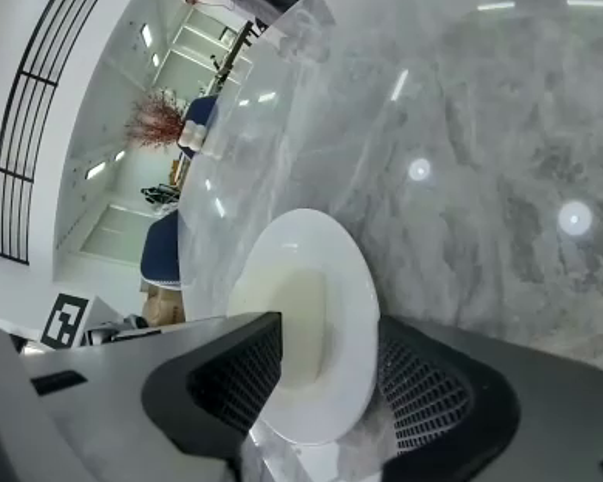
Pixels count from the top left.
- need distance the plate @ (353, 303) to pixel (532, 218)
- The distance from the plate @ (353, 303) to pixel (532, 218) is 9.1 centimeters.
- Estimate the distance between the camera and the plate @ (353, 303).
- Looking through the camera, the plate @ (353, 303) is about 12.2 centimeters away.
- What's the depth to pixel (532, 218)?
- The estimated depth of pixel (532, 218) from the camera is 6.4 centimeters.
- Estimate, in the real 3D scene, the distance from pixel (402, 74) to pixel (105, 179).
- Measured point to point, pixel (402, 74) and pixel (105, 179) are 723.0 centimeters apart.
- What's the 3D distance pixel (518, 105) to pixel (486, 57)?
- The estimated distance from pixel (486, 57) to pixel (518, 105) is 3.7 centimeters.
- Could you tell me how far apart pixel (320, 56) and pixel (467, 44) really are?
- The direct distance between pixel (320, 56) and pixel (467, 44) works out to 17.6 centimeters.
